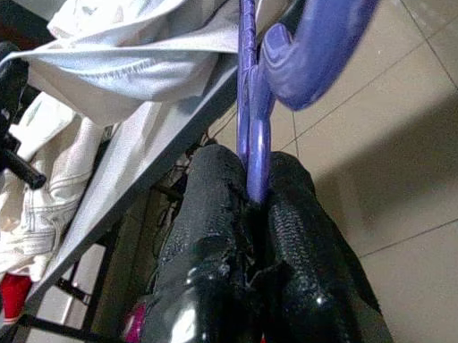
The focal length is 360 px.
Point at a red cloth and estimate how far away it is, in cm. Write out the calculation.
Location: (13, 288)
Edges: (4, 314), (18, 276)
Span in the image = sqrt((18 - 4)**2 + (314 - 276)**2) = 40 px
True span ~ 8.0 cm
Depth = focal length * true span / span in the image = 360 * 8.0 / 40 = 72.0 cm
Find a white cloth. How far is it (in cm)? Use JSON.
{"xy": [142, 31], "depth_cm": 25.2}
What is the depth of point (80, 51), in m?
0.25
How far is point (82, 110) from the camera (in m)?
0.32
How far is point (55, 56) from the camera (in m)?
0.26
